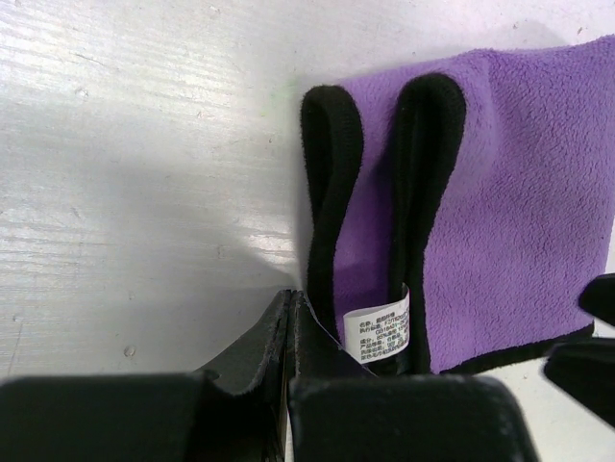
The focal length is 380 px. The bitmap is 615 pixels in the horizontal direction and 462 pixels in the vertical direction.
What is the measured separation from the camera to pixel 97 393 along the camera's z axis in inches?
1.28

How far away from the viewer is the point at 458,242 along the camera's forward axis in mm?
158

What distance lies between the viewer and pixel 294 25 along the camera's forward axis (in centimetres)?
12.7

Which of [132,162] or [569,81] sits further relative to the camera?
[569,81]

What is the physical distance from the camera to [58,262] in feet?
0.377

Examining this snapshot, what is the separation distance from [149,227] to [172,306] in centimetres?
3.0

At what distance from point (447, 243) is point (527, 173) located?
0.142 feet

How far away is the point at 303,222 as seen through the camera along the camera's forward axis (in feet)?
0.480

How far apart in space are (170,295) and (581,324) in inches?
7.51

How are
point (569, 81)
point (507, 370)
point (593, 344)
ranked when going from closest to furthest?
point (593, 344) → point (569, 81) → point (507, 370)

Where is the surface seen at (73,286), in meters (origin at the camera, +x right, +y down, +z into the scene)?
(-0.077, 0.017, 0.118)

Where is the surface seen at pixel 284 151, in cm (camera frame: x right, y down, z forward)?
(-1.1, -3.0, 13.6)

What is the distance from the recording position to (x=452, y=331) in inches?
6.56

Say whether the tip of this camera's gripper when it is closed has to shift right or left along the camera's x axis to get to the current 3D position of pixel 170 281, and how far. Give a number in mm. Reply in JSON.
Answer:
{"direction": "left", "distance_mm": 42}

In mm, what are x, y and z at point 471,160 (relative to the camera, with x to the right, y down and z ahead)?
(58, -27, 137)

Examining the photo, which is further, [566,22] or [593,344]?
[566,22]

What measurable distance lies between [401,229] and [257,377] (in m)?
0.082

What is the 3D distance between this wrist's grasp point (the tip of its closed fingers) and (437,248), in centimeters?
6.3

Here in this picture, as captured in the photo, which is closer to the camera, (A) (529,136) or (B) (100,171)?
(B) (100,171)

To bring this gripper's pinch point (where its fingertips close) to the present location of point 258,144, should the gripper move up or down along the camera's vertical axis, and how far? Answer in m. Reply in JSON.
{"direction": "up", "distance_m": 0.056}

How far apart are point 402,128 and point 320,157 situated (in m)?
0.028

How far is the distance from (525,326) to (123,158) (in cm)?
18.5

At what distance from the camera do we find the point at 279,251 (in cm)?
14.5

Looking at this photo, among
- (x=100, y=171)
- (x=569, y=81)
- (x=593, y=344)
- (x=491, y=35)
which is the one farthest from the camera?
(x=491, y=35)

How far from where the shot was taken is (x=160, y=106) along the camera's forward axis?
0.382 feet

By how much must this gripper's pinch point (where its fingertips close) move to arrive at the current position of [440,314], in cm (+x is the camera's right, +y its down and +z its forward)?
(6.3, 1.0, 1.4)

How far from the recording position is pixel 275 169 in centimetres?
13.7
